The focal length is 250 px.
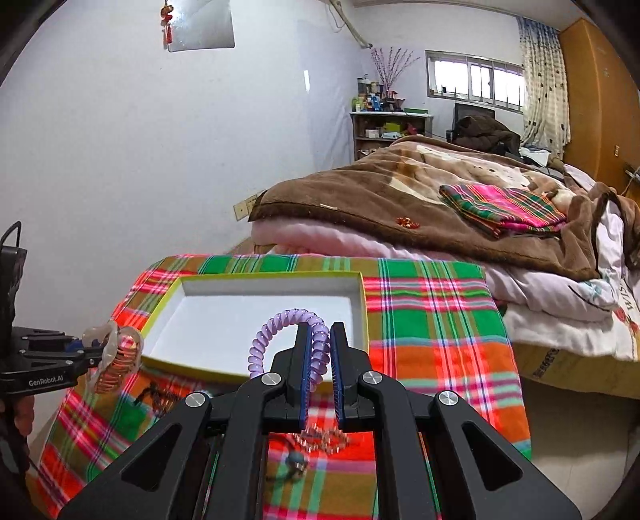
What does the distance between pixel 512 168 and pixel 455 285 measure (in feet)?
4.734

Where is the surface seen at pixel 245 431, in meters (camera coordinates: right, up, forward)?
(-0.018, -0.041, 0.051)

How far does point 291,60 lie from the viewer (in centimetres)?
118.3

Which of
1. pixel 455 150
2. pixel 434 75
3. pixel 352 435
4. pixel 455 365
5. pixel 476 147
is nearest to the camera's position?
pixel 352 435

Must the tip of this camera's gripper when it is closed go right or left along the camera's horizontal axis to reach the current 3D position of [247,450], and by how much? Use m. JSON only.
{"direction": "left", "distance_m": 0.018}

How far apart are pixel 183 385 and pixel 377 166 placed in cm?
78.2

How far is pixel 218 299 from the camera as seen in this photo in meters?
0.340

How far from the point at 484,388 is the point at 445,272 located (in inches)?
7.48

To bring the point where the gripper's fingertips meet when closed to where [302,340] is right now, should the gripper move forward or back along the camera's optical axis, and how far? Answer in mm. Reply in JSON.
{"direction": "back", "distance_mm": 29}

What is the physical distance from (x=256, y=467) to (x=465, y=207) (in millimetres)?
692

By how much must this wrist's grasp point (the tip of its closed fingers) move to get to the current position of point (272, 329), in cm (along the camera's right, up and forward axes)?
(-2.7, 0.2, 0.6)

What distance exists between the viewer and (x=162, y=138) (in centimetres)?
76.3

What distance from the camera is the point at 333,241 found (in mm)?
501

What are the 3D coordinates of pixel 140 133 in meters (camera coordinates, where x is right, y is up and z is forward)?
(-0.696, 0.532, 0.666)

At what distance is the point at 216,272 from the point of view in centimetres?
39.3

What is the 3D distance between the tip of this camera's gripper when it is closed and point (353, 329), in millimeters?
154

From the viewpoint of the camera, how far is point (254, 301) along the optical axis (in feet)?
1.080

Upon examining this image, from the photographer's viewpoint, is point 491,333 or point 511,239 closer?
point 491,333

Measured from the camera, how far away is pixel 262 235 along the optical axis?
0.596 m

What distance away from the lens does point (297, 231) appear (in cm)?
52.8

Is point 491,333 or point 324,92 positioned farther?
point 324,92

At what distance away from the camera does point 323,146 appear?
175.3 centimetres

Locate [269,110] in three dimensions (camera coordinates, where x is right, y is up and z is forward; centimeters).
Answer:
(-28.2, 92.5, 120.5)

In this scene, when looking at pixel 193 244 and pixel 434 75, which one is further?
pixel 434 75

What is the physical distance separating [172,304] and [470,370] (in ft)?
1.313

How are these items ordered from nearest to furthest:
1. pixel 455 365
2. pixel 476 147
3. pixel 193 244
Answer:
pixel 455 365 → pixel 193 244 → pixel 476 147

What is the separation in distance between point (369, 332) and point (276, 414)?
0.224 metres
